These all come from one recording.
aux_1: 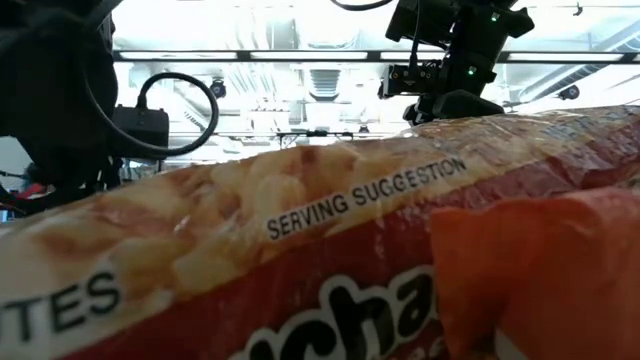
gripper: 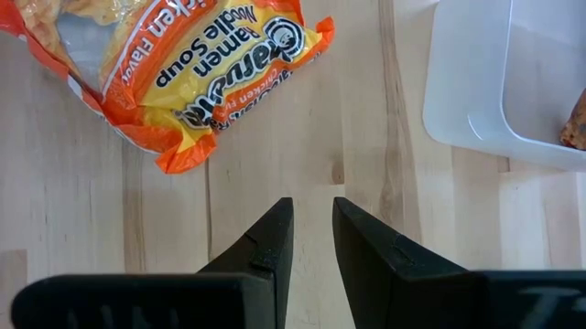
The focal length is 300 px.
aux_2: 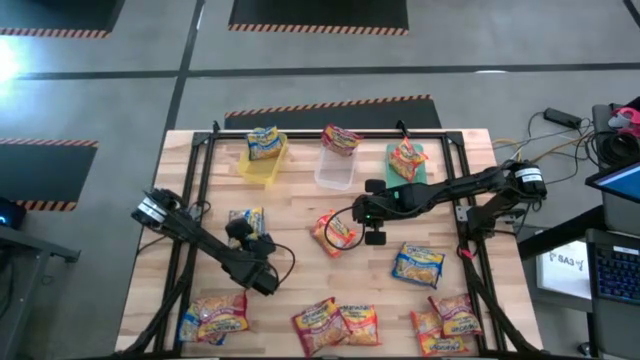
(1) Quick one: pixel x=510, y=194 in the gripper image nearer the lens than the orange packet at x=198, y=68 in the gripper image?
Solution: no
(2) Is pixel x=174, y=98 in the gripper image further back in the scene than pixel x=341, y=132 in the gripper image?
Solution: no
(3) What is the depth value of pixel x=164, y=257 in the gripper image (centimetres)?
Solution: Around 16.4cm.
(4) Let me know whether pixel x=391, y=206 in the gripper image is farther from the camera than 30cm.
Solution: no
